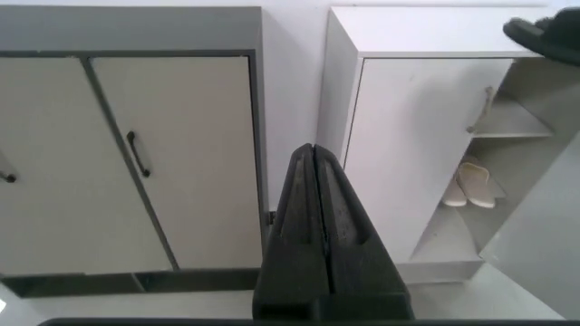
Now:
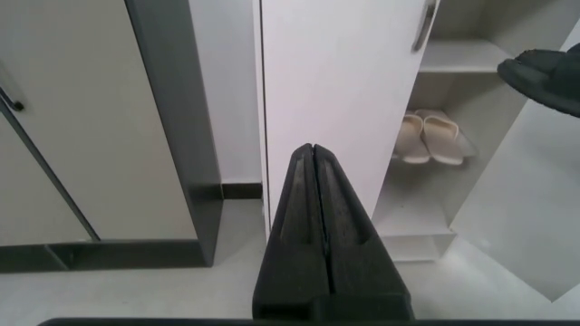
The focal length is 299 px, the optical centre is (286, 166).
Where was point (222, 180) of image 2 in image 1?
[270, 208]
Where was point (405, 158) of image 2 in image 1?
[446, 202]
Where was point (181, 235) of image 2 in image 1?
[249, 265]
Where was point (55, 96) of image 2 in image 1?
[177, 165]
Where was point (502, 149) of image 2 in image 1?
[530, 197]
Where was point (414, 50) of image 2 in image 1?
[468, 131]
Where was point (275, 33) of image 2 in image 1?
[363, 122]
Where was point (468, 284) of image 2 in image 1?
[493, 303]
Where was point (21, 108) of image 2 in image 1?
[148, 174]
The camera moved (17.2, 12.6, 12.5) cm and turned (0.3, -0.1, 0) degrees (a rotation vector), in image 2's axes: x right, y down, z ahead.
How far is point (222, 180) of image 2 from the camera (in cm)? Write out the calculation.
In image 1: (270, 208)
Lens distortion: small
Without the rotation = (270, 208) rotated by (-0.3, 0.1, 0) degrees = (271, 210)
Disparity in x = 271 - 222 = 49 px
Pixels from centre = 271 - 286 = -15 px
Depth = (focal length * move right - pixels from centre * move ahead) / disparity = (299 * 17.2 - (-15) * 12.5) / 49 = (5142.8 - (-187.5)) / 49 = 5330.3 / 49 = 108.8 cm
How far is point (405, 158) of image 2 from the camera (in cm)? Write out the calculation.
In image 1: (446, 202)
Lens distortion: small
Without the rotation = (446, 202) rotated by (-0.3, 0.1, 0) degrees = (447, 204)
Disparity in y = 204 - 158 = 46 px
Pixels from centre = 204 - 166 = 38 px
Depth = (focal length * move down - pixels from centre * move ahead) / disparity = (299 * 12.6 - 38 * 12.5) / 46 = (3767.4 - 475) / 46 = 3292.4 / 46 = 71.6 cm
